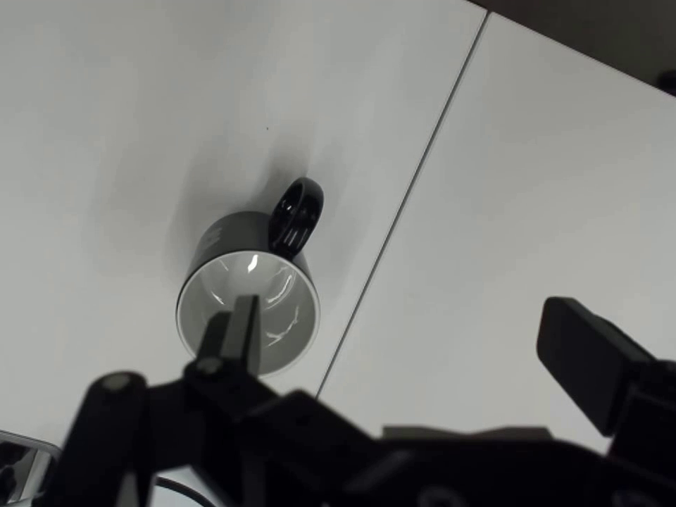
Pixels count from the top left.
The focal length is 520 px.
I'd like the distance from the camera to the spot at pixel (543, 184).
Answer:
40.5 cm.
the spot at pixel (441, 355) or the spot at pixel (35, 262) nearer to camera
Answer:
The spot at pixel (35, 262).
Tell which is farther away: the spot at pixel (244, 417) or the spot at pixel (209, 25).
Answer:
The spot at pixel (209, 25).
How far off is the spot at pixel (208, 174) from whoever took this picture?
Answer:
36.5 cm.
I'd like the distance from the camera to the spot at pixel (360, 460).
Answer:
8.3 cm.
